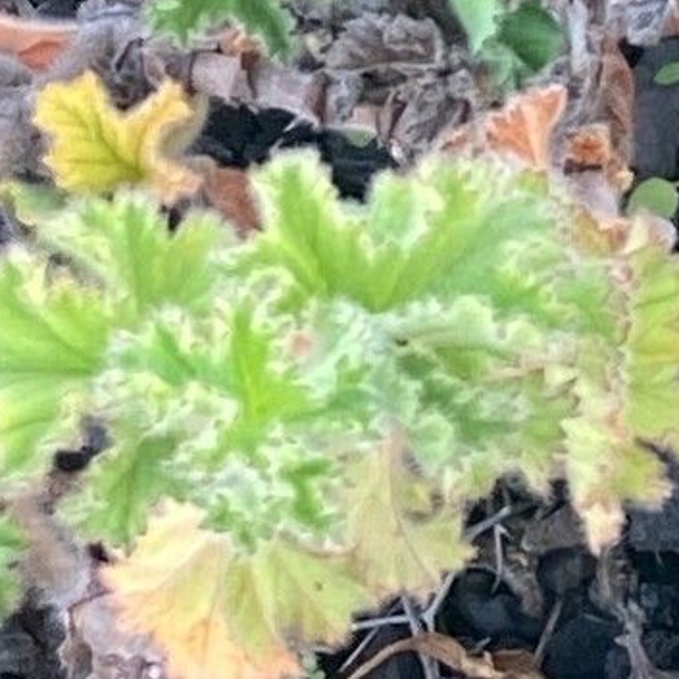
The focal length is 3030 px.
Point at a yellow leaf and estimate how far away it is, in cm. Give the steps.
Position in the image: (116, 139)
Opposite edges: (35, 120), (199, 179)
Apparent size = sqrt((199 - 35)**2 + (179 - 120)**2) = 174 px
Physical size ~ 3.8 cm
Depth = focal length * physical size / apparent size = 3030 * 3.8 / 174 = 66.2 cm
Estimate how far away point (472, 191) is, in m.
0.566
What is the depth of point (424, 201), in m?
0.563
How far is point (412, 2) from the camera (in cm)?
69.1
